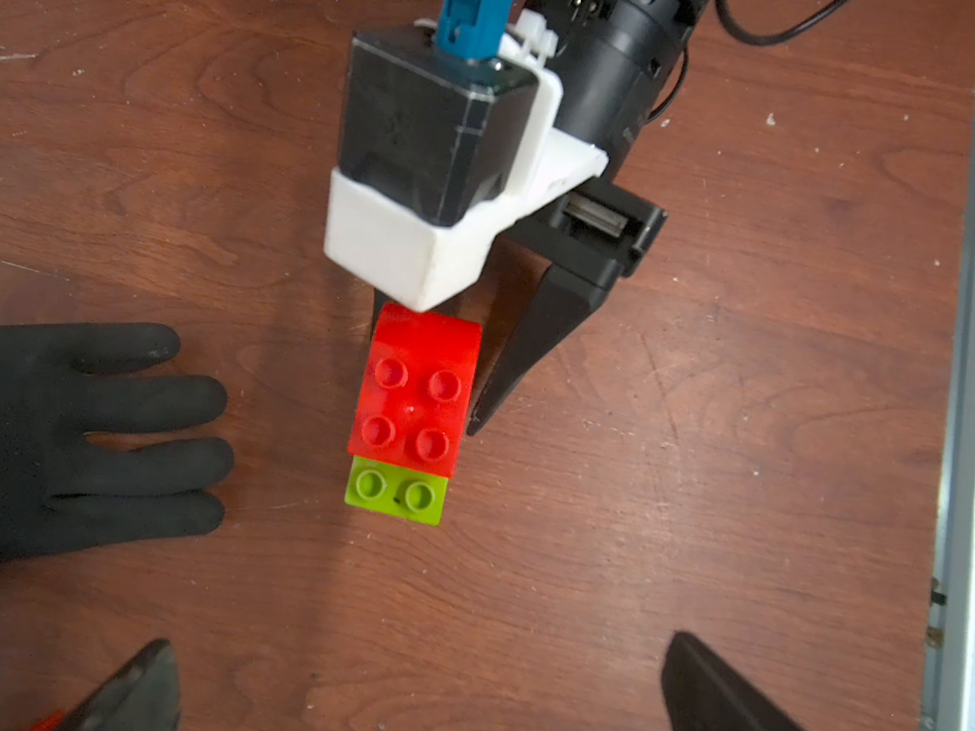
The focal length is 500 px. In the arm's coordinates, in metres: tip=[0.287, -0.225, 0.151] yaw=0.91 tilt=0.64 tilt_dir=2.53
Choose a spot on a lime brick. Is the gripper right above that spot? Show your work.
Lime brick: at (395, 494)
Spot straight below the gripper: (438, 534)
Offset right in the picture ≈ -0.014 m
Offset up in the picture ≈ 0.022 m
Picture right, in the arm's axes = (cos(yaw), sin(yaw)) = (cos(0.91), sin(0.91)) = (0.614, 0.790)
Picture up, in the arm's axes = (-sin(yaw), cos(yaw)) = (-0.790, 0.614)
Move = offset right · picture right + offset up · picture up = -0.014 · (0.614, 0.790) + 0.022 · (-0.790, 0.614) = (-0.026, 0.002) m
Target = tip + move = (0.287, -0.225) + (-0.026, 0.002) = (0.261, -0.223) m
Length of the move = √((-0.026)² + 0.002²) = 0.026 m
Lined up (within 0.02 m)? 0.026 ≥ 0.02, so no
